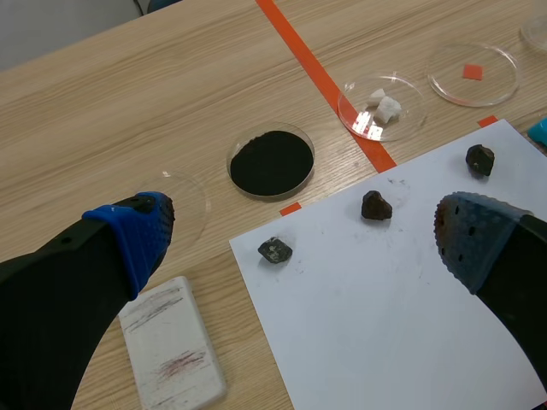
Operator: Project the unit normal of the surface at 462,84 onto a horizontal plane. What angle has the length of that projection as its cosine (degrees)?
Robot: 90°.
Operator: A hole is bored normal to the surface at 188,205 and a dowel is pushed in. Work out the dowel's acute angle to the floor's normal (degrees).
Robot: 0°.
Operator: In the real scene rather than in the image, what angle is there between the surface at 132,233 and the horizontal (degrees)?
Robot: 89°.
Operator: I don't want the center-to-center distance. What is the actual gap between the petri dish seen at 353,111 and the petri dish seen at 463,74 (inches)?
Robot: 0.6 inches.
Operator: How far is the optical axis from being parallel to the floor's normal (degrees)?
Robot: 29°.
